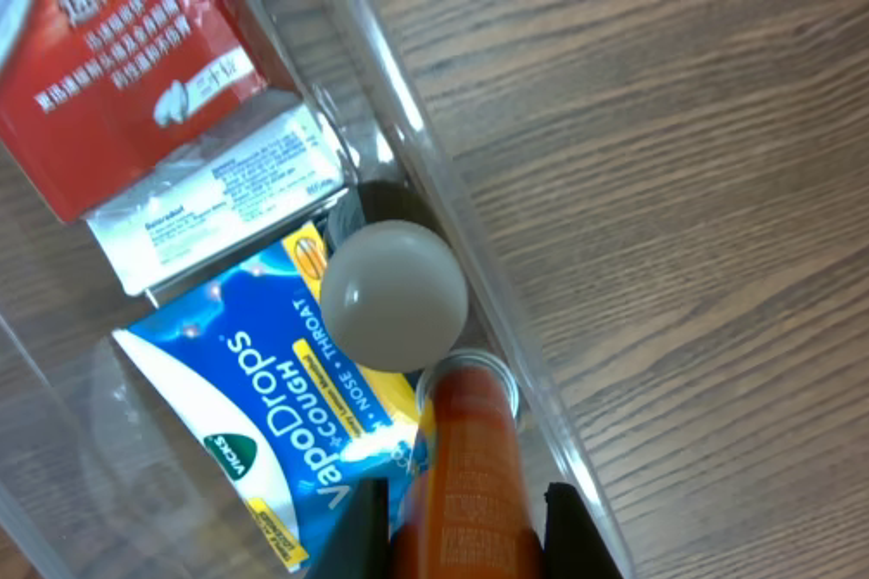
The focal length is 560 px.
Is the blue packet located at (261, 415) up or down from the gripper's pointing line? down
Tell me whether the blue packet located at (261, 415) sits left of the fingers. yes
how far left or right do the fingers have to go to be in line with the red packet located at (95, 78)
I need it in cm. left 9.0 cm
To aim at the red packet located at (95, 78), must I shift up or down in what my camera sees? up
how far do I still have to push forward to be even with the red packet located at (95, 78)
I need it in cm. approx. 7.8 cm
